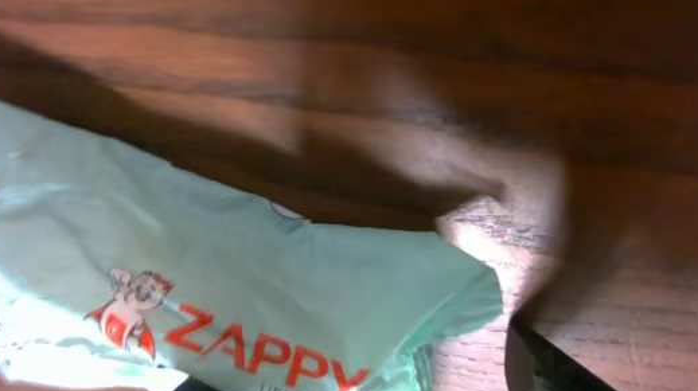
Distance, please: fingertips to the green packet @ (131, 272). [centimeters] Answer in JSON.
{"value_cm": 5.1}

